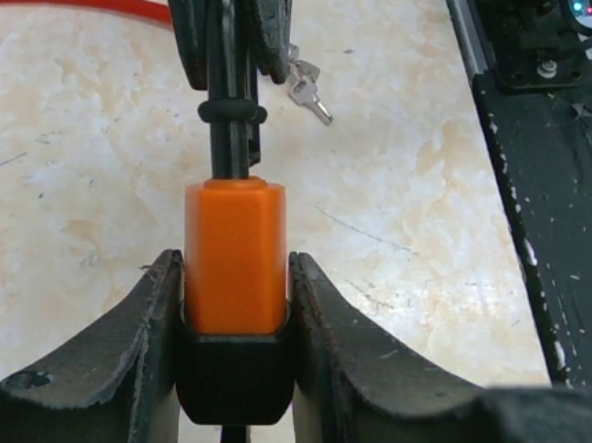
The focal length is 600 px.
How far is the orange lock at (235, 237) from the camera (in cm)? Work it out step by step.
True size ~ 2.7 cm
Edges: (235, 180), (235, 333)
Size in the image = 333 - 180 = 153 px
Depth = focal length * true size / size in the image = 600 * 2.7 / 153 = 10.6 cm
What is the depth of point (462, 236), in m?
0.377
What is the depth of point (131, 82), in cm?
44.6
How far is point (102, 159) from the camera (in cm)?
41.2
